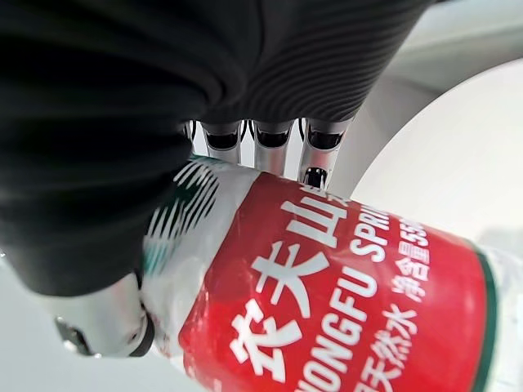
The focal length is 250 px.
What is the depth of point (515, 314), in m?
0.065
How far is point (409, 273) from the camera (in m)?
0.073
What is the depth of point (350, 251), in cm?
7.7
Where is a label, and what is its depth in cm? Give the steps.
Position in the image: (329, 293)
Opposite edges: (208, 271), (488, 364)
Span in pixels = sqrt((488 - 208)^2 + (364 - 271)^2) = 295 px
True span ≈ 7.8 cm
Distance = focal length * true span / span in pixels = 250 * 7.8 / 295 = 6.6 cm
